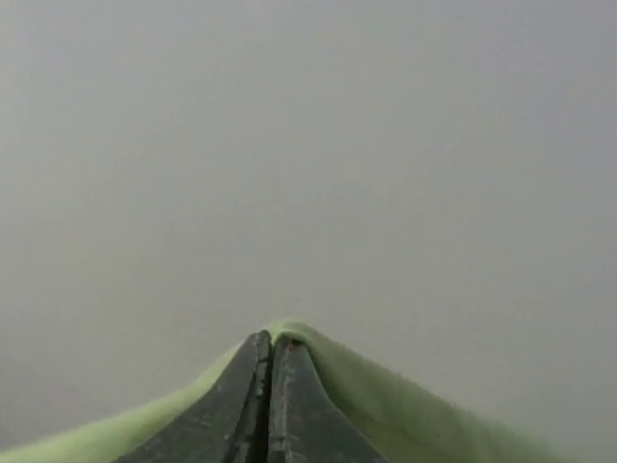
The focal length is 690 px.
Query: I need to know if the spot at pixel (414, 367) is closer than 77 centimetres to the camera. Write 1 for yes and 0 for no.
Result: 1
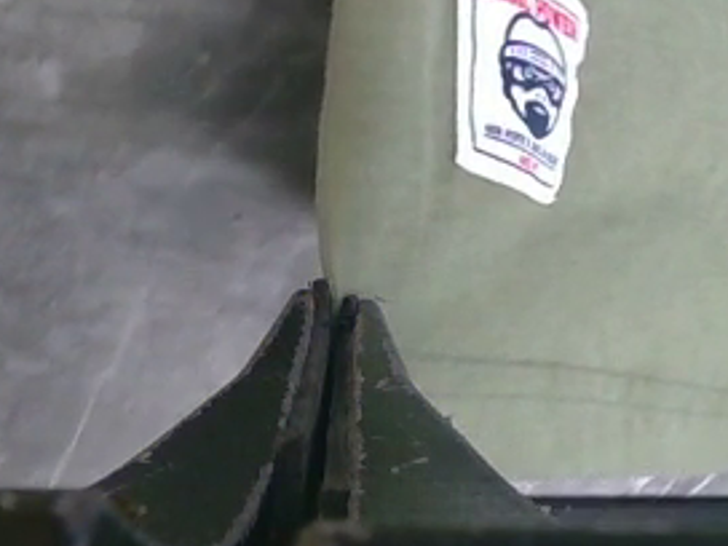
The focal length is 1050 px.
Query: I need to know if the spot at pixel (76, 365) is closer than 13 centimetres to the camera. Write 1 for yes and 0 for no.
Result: 0
